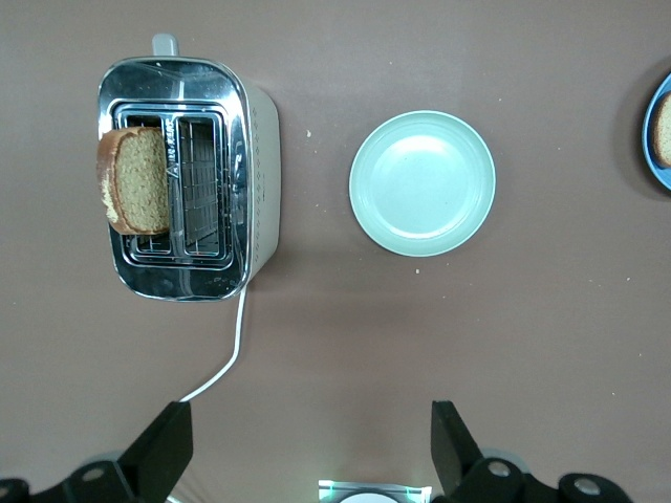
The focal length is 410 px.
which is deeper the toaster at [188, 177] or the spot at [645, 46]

the spot at [645, 46]

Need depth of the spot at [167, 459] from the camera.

0.129m

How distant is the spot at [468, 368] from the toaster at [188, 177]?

0.499m

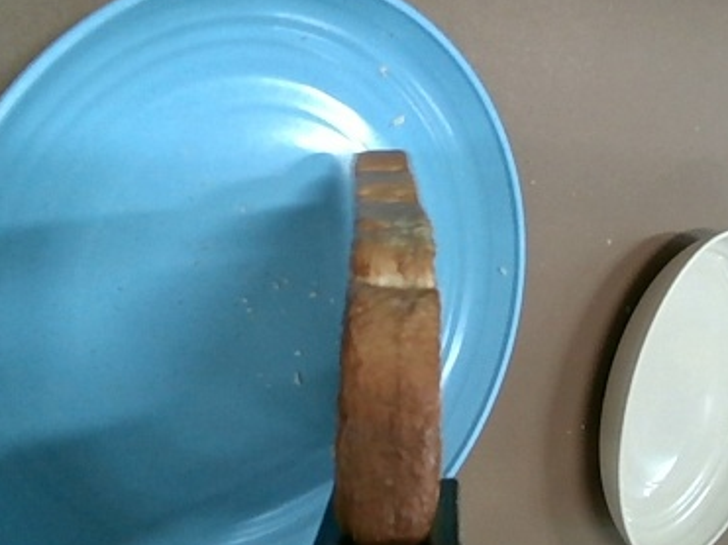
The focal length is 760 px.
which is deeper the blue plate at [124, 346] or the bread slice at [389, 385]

the blue plate

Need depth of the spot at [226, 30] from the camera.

0.222m

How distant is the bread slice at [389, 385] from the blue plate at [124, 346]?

0.121m

